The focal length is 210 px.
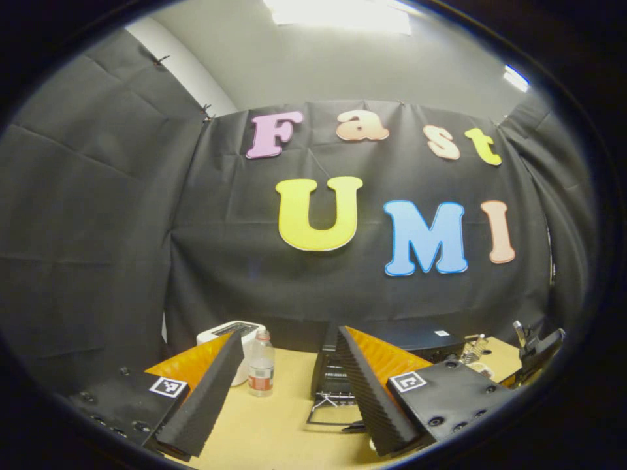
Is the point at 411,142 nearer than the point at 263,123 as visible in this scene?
Yes

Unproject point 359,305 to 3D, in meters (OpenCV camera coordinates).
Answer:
(0.178, 0.291, 0.724)

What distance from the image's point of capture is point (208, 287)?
2.600 feet

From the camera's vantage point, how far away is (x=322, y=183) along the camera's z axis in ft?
2.863

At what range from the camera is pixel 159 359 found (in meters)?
0.565

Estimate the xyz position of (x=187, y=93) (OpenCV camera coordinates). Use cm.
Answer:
(-77.3, -109.4, 88.5)

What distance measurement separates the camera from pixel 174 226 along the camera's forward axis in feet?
2.718

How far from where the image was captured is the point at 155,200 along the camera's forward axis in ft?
2.333

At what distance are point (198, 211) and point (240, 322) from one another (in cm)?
59.7

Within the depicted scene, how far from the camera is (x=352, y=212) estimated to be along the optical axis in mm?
811

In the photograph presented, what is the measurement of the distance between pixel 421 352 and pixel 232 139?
1.352 metres

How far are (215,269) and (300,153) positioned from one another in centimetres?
72.5

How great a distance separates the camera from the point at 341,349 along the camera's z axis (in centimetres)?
13.0

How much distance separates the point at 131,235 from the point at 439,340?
3.515 ft

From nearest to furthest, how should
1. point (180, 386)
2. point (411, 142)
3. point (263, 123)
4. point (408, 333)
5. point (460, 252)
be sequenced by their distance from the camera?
1. point (180, 386)
2. point (408, 333)
3. point (460, 252)
4. point (411, 142)
5. point (263, 123)

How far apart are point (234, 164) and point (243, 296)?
74.1 centimetres

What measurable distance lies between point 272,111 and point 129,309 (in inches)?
55.33

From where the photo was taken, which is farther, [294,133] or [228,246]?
[294,133]

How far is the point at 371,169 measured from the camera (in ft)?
2.842

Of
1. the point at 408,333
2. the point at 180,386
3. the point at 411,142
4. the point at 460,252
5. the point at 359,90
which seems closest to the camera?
the point at 180,386

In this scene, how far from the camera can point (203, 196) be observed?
2.921ft

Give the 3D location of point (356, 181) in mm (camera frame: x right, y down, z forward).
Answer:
(188, -253, 846)

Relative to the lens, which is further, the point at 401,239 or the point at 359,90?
the point at 359,90
